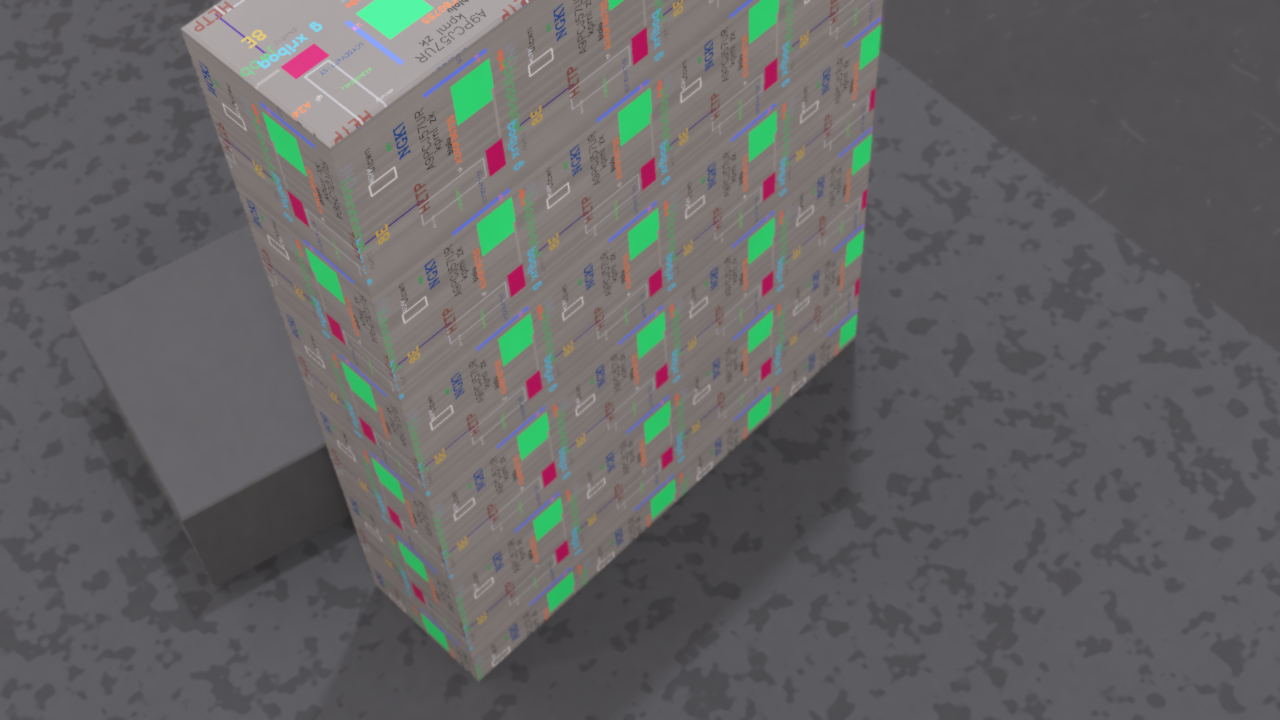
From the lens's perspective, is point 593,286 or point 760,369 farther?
point 760,369

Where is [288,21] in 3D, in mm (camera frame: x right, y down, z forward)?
(-84, -81, 448)

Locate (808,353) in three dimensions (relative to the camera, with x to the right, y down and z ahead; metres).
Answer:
(0.064, -0.002, 0.710)

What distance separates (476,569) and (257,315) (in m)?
0.15

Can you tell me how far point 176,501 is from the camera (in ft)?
2.13

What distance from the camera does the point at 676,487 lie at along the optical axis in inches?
27.19

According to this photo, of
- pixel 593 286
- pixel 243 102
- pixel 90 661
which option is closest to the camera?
pixel 243 102

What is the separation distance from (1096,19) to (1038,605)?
114.8 cm

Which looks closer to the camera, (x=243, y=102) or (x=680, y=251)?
(x=243, y=102)

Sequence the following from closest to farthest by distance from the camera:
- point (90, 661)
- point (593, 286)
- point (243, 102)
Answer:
point (243, 102)
point (593, 286)
point (90, 661)

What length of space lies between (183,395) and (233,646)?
92 mm

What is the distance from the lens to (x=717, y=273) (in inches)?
24.07

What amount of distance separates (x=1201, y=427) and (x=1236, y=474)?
0.075ft

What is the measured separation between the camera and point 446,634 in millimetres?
651

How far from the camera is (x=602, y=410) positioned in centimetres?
60.8

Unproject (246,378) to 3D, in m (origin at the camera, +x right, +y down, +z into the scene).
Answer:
(-0.143, 0.007, 0.678)

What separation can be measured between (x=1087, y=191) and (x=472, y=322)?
46.07 inches

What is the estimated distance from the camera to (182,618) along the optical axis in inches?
26.82

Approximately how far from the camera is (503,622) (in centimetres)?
64.7

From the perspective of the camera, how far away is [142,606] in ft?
2.25

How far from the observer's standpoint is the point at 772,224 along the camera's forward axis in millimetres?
620

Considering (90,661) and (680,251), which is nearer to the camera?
(680,251)

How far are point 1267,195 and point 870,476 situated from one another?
3.300 ft
